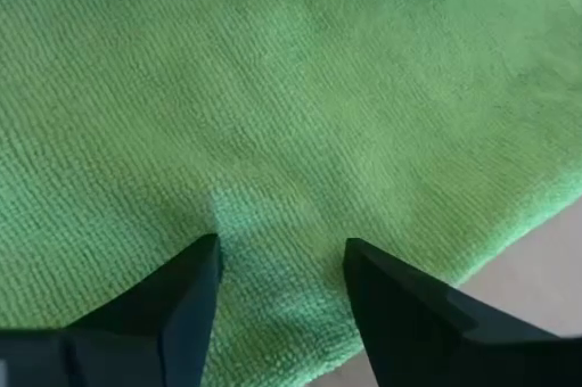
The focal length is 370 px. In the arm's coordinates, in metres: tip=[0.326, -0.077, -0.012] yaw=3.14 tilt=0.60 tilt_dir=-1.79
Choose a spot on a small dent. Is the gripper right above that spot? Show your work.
Small dent: at (228, 217)
Going straight down, the gripper lands at: (285, 257)
Offset right in the picture ≈ -0.017 m
Offset up in the picture ≈ 0.011 m
Picture right, in the arm's axes = (cos(yaw), sin(yaw)) = (cos(3.14), sin(3.14)) = (-1.000, 0.002)
Picture up, in the arm's axes = (-sin(yaw), cos(yaw)) = (-0.002, -1.000)
Move = offset right × picture right + offset up × picture up = -0.017 × (-1.000, 0.002) + 0.011 × (-0.002, -1.000) = (0.017, -0.011) m
New position = tip + move = (0.326, -0.077) + (0.017, -0.011) = (0.343, -0.088) m
Length of the move = √(0.017² + (-0.011)²) = 0.02025 m
Lined up (within 0.02 m)? 0.02025 ≥ 0.02, so no
